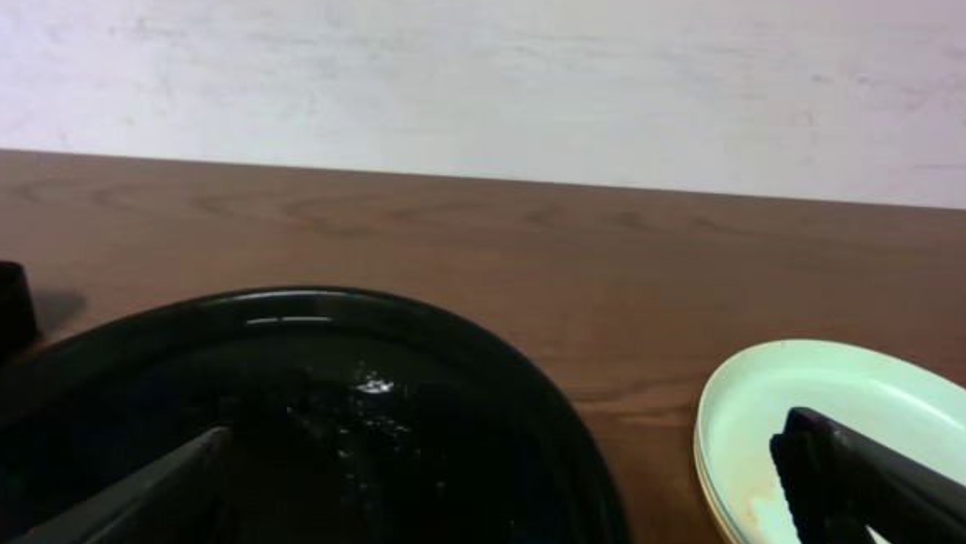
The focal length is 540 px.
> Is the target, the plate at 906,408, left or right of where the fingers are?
Right.
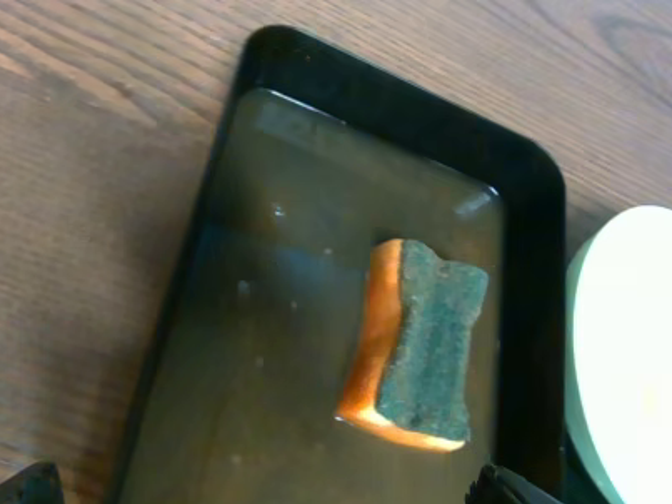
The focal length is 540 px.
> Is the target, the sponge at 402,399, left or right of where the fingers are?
Right.
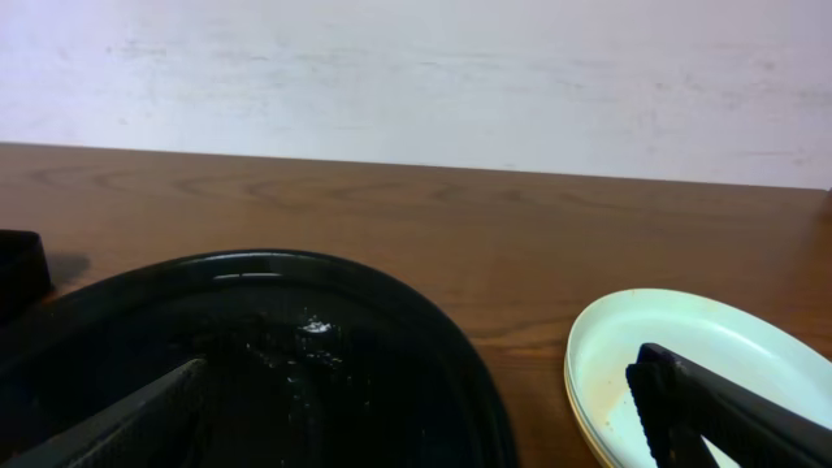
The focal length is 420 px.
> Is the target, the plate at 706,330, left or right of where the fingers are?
Right.
